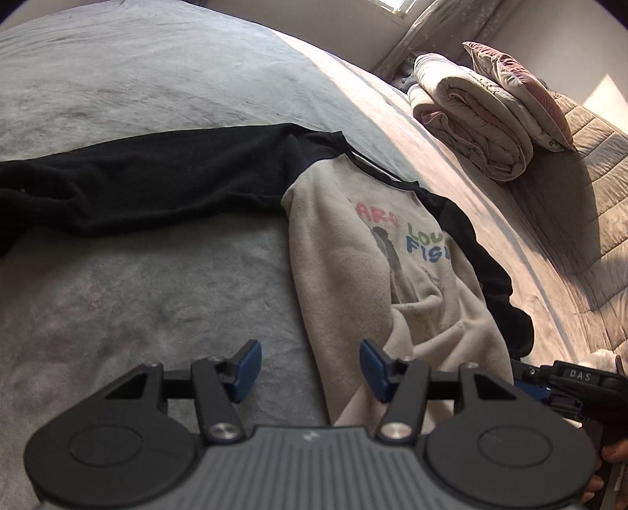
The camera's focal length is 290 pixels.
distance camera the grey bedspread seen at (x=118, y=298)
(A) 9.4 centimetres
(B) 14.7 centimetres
B
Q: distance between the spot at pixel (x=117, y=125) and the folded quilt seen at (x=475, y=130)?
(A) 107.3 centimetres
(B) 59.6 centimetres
A
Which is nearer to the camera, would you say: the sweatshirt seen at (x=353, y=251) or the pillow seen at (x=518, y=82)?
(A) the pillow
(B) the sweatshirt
B
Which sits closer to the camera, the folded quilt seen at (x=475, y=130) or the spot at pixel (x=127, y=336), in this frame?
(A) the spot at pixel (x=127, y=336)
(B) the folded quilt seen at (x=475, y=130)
A
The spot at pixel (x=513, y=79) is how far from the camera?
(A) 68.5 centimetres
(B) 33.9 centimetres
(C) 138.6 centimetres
A
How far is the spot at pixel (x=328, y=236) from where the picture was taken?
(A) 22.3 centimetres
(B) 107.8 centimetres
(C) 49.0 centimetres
A
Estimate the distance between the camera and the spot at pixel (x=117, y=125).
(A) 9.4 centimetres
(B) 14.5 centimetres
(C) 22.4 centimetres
C
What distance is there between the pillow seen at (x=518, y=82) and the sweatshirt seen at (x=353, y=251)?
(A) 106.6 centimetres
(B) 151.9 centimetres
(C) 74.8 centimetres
A
